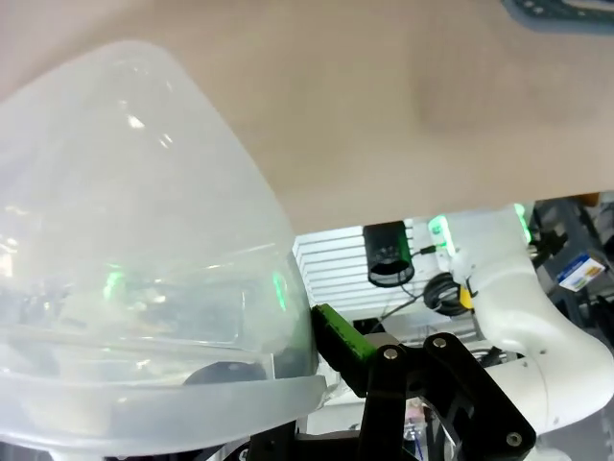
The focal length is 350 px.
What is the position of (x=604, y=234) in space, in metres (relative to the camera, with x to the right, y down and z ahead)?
(1.846, -0.016, 1.593)

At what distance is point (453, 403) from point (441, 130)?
281 mm

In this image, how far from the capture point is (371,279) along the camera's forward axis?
1.931 feet

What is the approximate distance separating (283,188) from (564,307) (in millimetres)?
2513

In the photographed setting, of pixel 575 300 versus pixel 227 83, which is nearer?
pixel 227 83

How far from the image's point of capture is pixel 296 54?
260 millimetres

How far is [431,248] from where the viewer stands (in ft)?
1.902

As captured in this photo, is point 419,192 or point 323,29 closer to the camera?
point 323,29

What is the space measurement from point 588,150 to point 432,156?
21.0 cm

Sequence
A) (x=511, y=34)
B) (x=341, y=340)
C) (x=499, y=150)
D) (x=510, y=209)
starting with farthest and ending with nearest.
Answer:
(x=510, y=209) > (x=499, y=150) > (x=511, y=34) > (x=341, y=340)

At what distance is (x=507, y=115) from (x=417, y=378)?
29.7cm

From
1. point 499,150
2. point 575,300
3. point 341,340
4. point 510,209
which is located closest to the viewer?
point 341,340

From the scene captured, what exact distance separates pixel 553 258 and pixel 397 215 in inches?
54.65

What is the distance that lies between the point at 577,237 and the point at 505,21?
1433 millimetres

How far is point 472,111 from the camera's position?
0.291 m

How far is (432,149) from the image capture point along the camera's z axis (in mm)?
326

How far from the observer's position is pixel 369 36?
0.247 meters

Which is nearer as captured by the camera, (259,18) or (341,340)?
(341,340)

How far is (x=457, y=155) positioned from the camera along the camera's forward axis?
32.9 centimetres

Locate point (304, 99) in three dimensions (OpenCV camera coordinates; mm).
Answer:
(-3, -121, 291)

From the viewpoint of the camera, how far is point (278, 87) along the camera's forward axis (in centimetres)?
28.3

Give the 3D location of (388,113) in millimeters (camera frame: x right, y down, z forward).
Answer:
(74, -113, 300)

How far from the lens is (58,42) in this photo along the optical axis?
0.228m
